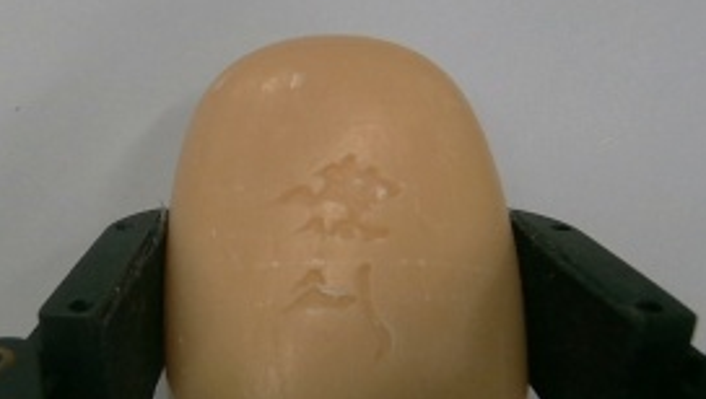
- How far back from the lens is the spot at pixel <42, 345>?
- ~62 mm.
- Tell me the distance from the viewpoint to the peach soap bar at <346, 283>.
- ~77 mm.
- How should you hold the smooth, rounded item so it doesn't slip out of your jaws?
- Firmly and evenly from both sides
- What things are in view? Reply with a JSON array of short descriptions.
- ["peach-coloured rounded object with carved marks", "two dark gripper jaws", "plain pale grey background"]
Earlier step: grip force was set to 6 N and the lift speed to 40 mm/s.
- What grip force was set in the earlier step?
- 6 N
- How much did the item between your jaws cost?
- I can't tell its price from the photo.
- does the camera sit more than 50 mm from the spot at pixel <587, 379>
Return a boolean.
- True
